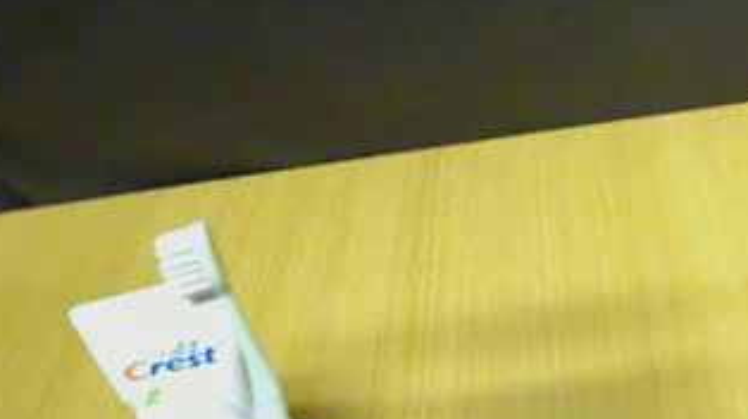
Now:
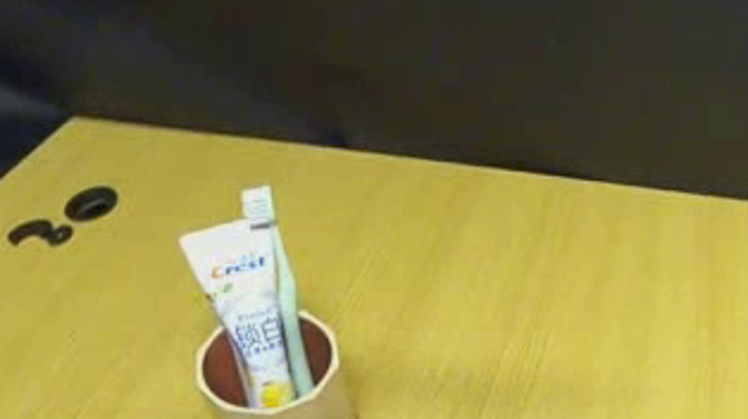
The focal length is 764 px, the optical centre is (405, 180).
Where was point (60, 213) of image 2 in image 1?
out of view
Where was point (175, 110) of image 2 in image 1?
out of view
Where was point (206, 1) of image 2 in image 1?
out of view
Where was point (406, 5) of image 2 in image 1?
out of view
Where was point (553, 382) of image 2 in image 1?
out of view
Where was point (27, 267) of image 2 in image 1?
out of view
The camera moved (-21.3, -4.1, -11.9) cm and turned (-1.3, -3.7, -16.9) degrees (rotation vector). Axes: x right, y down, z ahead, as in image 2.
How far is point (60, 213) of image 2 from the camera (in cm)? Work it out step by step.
In image 1: out of view, so can't triangulate
Depth by eye ~ 70.3 cm
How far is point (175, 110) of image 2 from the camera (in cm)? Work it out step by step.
In image 1: out of view, so can't triangulate
Depth by eye ~ 71.3 cm
